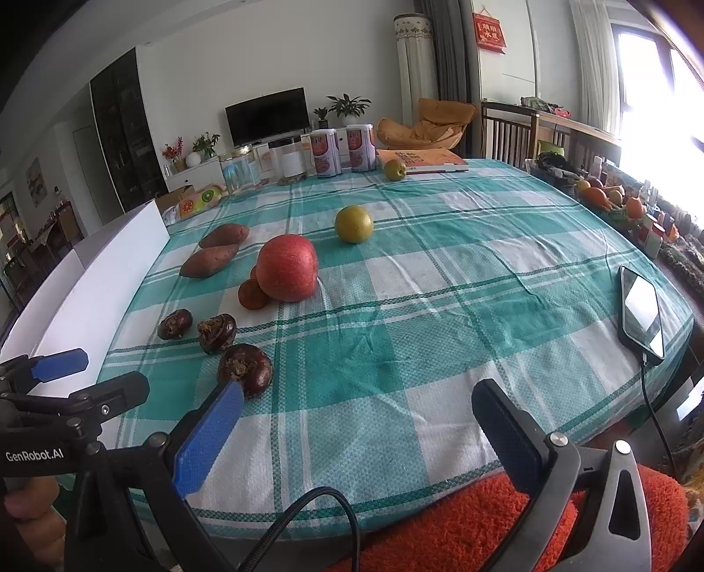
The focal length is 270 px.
To grasp the green fruit near 353,221, what opening width is needed? Tell me briefly.
Answer:
5 cm, roughly.
Not the pixel distance, the real one: how far is the dark purple fruit near 243,364 from the green fruit near 353,221? Tell me briefly.
Answer:
Looks like 22 cm.
Between the orange book and the red apple near 287,263, which is further from where the shot was taken? Tell me briefly.
Answer:
Farther: the orange book
Which of the two, the dark purple fruit near 243,364 or the green fruit near 353,221, is further from the camera? Tell me briefly.
Answer:
The farther one is the green fruit.
